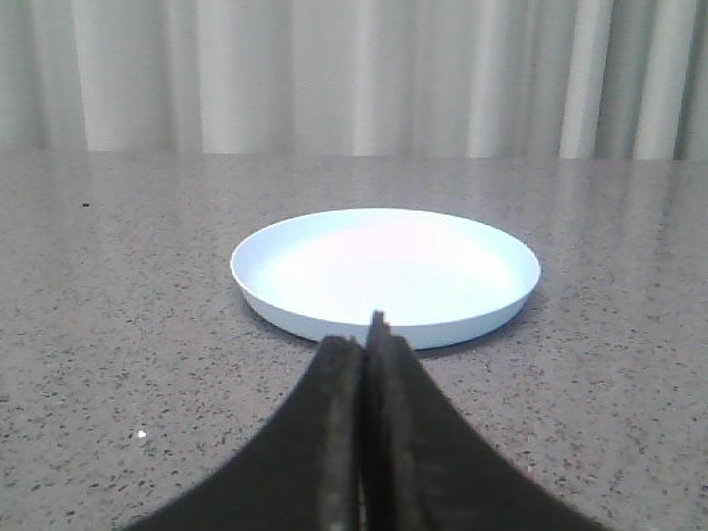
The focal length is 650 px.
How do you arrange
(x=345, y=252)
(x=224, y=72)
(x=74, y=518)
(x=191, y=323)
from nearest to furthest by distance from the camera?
(x=74, y=518) < (x=191, y=323) < (x=345, y=252) < (x=224, y=72)

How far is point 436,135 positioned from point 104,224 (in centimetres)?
39.3

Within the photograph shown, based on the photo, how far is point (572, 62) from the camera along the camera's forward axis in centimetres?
70.8

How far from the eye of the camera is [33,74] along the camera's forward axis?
2.419 feet

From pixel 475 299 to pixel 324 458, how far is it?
0.316 meters

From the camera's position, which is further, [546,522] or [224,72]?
[224,72]

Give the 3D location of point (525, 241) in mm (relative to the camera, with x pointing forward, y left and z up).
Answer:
(483, -128, 18)

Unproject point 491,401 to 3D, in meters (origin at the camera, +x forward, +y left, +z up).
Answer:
(0.289, -0.061, -0.060)

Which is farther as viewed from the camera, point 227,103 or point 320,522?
point 227,103

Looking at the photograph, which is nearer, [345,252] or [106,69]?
[345,252]

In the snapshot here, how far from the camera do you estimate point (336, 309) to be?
14.62 inches

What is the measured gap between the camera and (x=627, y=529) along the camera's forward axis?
0.728 feet

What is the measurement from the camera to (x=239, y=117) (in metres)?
0.730

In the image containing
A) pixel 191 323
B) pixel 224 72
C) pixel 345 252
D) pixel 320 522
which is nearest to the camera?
pixel 320 522

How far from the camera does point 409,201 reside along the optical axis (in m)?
0.580

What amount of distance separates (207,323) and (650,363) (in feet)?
0.749

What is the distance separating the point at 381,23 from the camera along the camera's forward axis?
68.9 cm

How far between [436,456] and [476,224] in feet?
1.260

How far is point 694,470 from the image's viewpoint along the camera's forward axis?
248 mm

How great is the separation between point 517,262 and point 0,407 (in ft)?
0.936

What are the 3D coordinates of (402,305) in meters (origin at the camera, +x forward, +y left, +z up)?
(0.378, -0.028, -0.023)

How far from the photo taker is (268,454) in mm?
79

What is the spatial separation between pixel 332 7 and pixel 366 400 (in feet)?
2.144
